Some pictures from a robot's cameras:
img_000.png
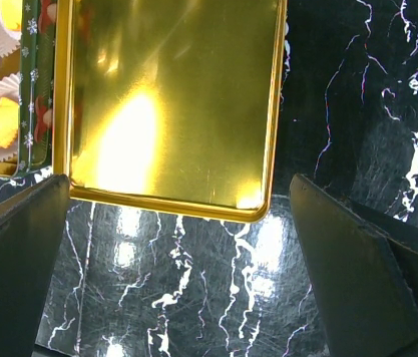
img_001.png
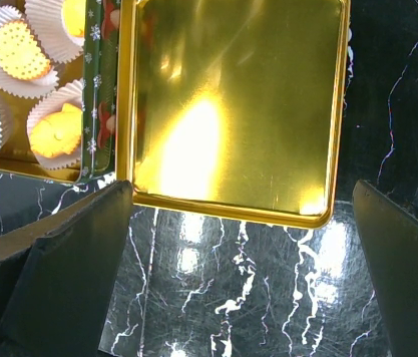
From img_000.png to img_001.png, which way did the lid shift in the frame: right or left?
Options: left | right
right
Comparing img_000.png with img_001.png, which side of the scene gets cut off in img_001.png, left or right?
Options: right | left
right
